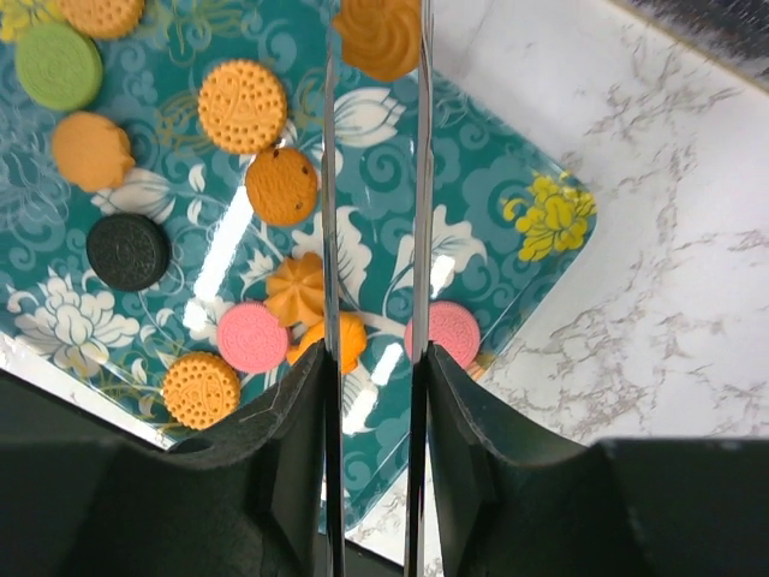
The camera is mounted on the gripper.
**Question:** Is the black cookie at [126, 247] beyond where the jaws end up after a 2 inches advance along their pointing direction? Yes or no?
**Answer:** yes

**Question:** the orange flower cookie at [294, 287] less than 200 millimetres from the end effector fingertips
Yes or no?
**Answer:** yes

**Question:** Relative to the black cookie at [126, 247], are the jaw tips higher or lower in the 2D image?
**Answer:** lower

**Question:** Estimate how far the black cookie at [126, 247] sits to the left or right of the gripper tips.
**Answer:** 14.2 centimetres to the left

